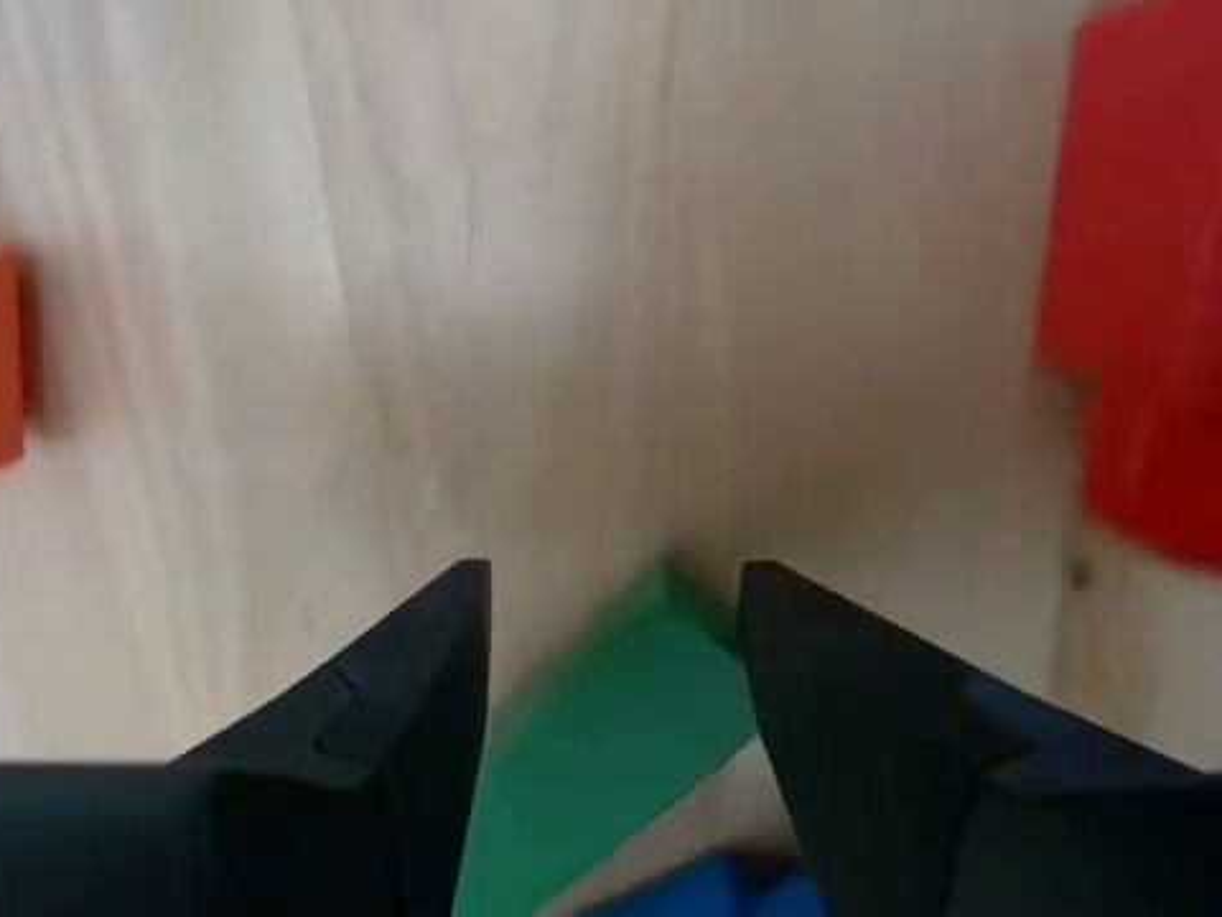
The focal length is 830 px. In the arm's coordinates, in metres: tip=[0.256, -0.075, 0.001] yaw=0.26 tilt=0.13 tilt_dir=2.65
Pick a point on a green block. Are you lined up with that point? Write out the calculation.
Green block: at (607, 739)
Spot straight below the gripper: (616, 573)
Gap right in the image ≈ 0.000 m
Gap up in the image ≈ -0.023 m
Image right, in the arm's axes = (cos(yaw), sin(yaw)) = (cos(0.26), sin(0.26)) = (0.966, 0.257)
Image up, in the arm's axes = (-sin(yaw), cos(yaw)) = (-0.257, 0.966)
Move = gap right * image right + gap up * image up = 0.000 * (0.966, 0.257) + (-0.023) * (-0.257, 0.966) = (0.006, -0.022) m
Target = tip + move = (0.256, -0.075) + (0.006, -0.022) = (0.262, -0.097) m
Length of the move = sqrt(0.006^2 + (-0.022)^2) = 0.023 m
Lined up (within 0.02 m)? 0.023 >= 0.02, so no
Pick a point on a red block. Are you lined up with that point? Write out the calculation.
Red block: at (1210, 304)
Spot straight below the gripper: (616, 573)
Gap right in the image ≈ 0.054 m
Gap up in the image ≈ 0.041 m
Image right, in the arm's axes = (cos(yaw), sin(yaw)) = (cos(0.26), sin(0.26)) = (0.966, 0.257)
Image up, in the arm's axes = (-sin(yaw), cos(yaw)) = (-0.257, 0.966)
Move = gap right * image right + gap up * image up = 0.054 * (0.966, 0.257) + 0.041 * (-0.257, 0.966) = (0.042, 0.053) m
Target = tip + move = (0.256, -0.075) + (0.042, 0.053) = (0.298, -0.022) m
Length of the move = sqrt(0.042^2 + 0.053^2) = 0.068 m
Lined up (within 0.02 m)? 0.068 >= 0.02, so no
